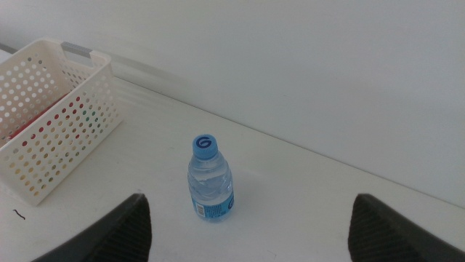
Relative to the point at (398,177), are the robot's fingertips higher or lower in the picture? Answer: Lower
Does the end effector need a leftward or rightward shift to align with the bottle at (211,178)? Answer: Left
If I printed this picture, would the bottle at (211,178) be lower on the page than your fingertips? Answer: No
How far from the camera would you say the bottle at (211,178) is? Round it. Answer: 45 cm
